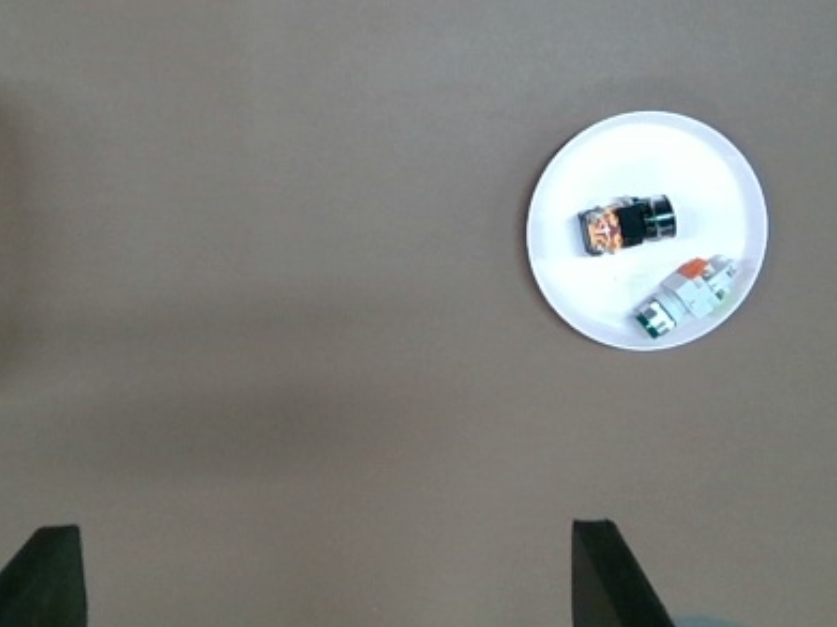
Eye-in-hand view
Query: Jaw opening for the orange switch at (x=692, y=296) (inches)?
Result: That'd be about 1.6 inches.
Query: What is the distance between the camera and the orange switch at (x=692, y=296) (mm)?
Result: It's 622 millimeters away.
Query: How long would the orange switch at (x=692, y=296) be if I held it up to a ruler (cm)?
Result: 8.1 centimeters.
